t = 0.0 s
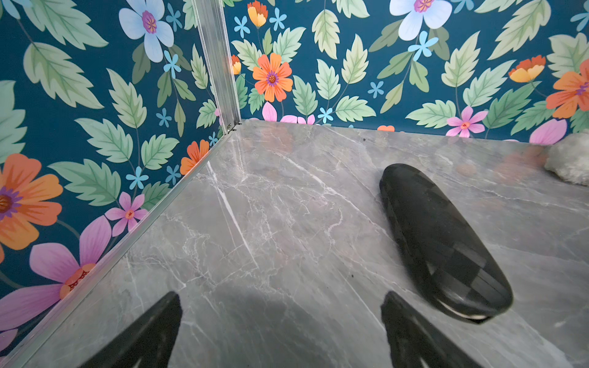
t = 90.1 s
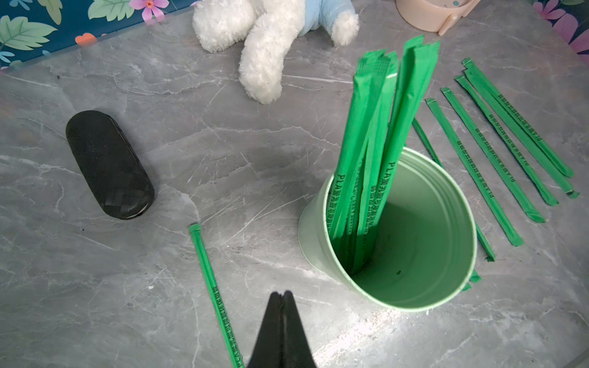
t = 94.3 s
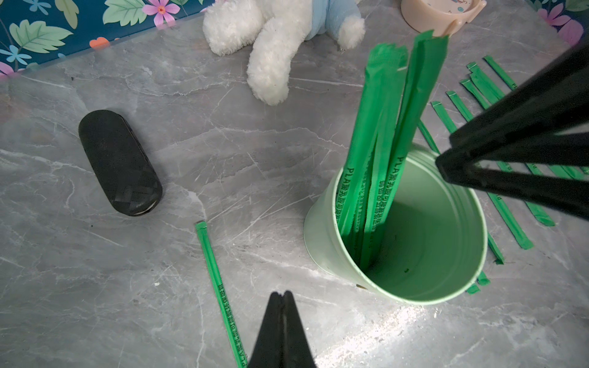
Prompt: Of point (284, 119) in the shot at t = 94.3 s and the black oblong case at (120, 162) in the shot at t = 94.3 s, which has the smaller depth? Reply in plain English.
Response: Closer: the black oblong case at (120, 162) in the shot at t = 94.3 s

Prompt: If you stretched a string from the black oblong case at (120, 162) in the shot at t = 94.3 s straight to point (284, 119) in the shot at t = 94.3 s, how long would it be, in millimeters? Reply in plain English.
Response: About 235 millimetres, straight-line.

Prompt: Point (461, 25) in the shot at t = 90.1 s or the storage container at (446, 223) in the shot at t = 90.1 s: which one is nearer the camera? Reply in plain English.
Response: It looks like the storage container at (446, 223) in the shot at t = 90.1 s is nearer.

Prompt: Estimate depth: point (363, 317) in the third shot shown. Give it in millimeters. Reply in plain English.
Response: About 256 millimetres from the camera.

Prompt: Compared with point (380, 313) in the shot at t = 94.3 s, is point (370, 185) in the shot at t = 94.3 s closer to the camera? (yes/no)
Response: Yes.

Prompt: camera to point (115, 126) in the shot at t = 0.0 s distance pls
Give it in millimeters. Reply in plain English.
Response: 271 millimetres from the camera.

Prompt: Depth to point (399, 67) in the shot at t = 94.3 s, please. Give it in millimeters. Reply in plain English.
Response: It's 108 millimetres away.

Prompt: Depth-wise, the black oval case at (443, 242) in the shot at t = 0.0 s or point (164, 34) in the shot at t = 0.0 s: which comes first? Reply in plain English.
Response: The black oval case at (443, 242) in the shot at t = 0.0 s is the nearer one.

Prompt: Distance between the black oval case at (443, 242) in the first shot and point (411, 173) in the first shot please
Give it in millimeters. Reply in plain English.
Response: Close to 95 millimetres.

